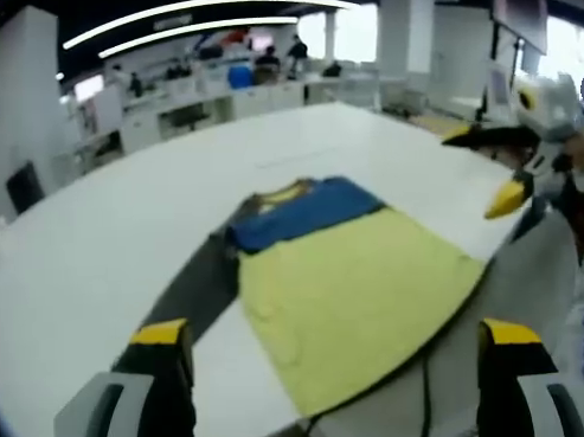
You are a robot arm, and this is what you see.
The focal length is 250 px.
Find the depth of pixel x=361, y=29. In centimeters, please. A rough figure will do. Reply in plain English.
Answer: In this image, the depth of pixel x=361, y=29 is roughly 428 centimetres.
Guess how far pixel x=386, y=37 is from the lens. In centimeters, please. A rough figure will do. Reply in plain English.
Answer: Pixel x=386, y=37 lies at roughly 353 centimetres from the camera.
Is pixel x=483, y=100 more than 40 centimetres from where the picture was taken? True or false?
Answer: True
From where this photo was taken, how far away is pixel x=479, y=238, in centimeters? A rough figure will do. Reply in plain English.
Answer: Pixel x=479, y=238 appears at a camera distance of 40 centimetres.
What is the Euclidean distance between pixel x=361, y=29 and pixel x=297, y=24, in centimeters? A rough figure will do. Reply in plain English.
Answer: Pixel x=361, y=29 and pixel x=297, y=24 are 206 centimetres apart.
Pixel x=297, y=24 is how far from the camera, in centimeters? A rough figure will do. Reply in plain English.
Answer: Pixel x=297, y=24 has a depth from the camera of 535 centimetres.
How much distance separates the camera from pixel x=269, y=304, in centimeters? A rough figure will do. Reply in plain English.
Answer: The scene depth at pixel x=269, y=304 is 34 centimetres.
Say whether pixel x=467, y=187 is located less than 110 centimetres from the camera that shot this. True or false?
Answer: True
